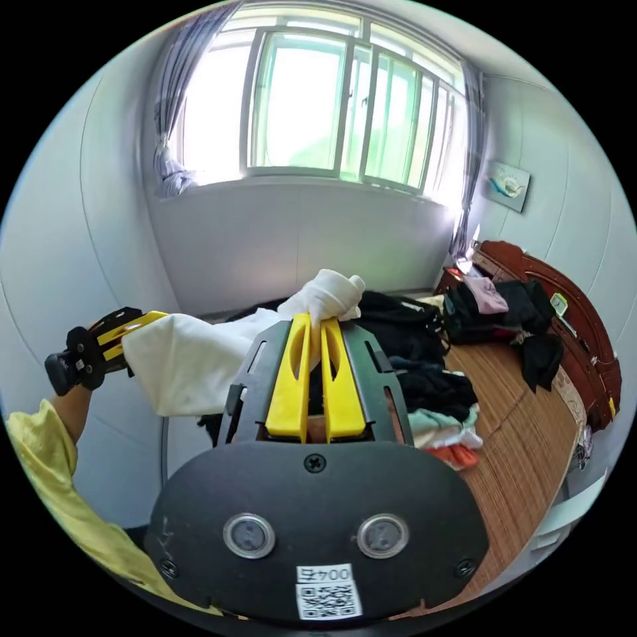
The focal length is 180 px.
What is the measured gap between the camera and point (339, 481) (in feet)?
0.13

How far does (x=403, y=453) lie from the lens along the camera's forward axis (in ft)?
0.15

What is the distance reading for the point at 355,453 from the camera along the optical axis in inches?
1.84

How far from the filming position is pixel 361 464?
44 mm

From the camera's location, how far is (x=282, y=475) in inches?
1.63

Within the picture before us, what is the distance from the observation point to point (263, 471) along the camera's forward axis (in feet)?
0.14

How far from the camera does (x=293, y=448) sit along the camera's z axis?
0.05 meters

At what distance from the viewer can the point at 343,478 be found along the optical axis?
0.04 meters
